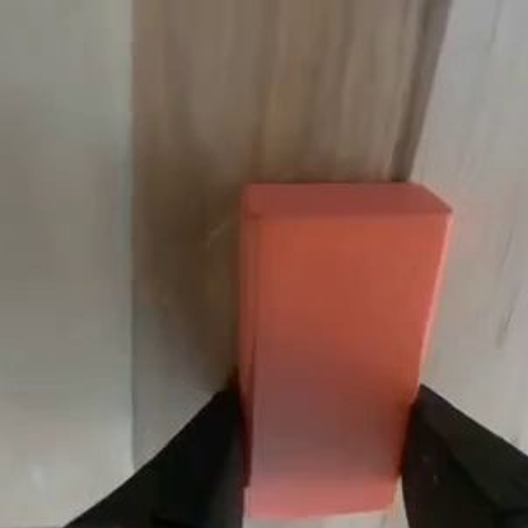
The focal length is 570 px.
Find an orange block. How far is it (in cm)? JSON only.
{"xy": [343, 242], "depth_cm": 8.1}
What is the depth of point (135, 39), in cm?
7.8
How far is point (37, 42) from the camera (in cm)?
7.7
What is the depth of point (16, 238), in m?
0.091
